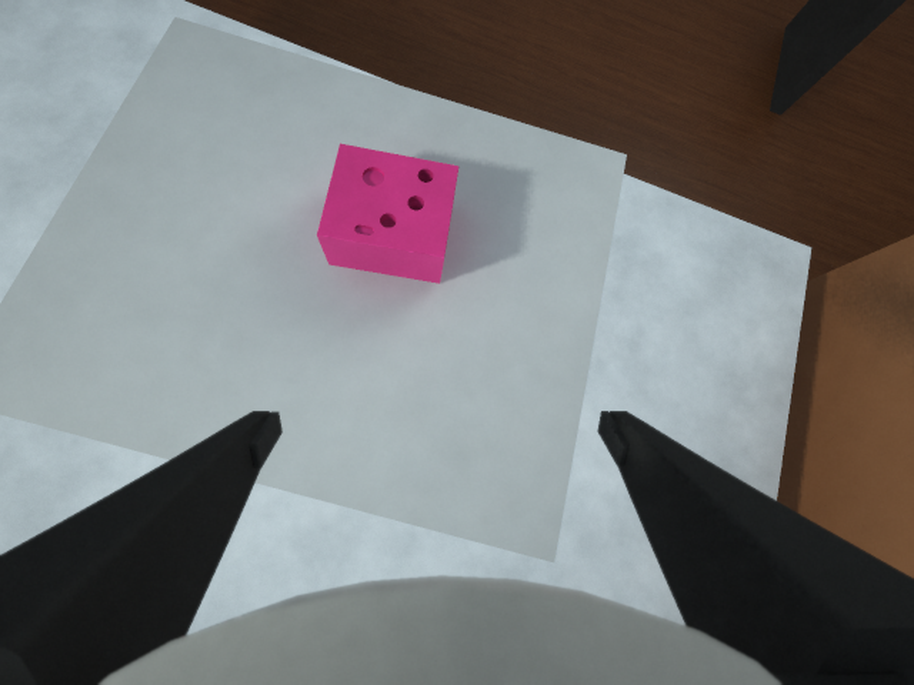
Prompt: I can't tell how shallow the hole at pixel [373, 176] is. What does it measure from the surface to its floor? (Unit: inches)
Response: 0.2 inches

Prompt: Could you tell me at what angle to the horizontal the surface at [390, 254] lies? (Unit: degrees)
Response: 89°

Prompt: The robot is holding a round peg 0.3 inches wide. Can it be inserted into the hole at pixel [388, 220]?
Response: Yes

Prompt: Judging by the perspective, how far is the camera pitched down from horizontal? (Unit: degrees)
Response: 74°

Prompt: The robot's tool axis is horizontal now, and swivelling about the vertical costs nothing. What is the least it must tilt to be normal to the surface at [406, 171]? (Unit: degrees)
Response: 90°

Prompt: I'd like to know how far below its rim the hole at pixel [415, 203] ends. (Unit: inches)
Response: 0.7 inches

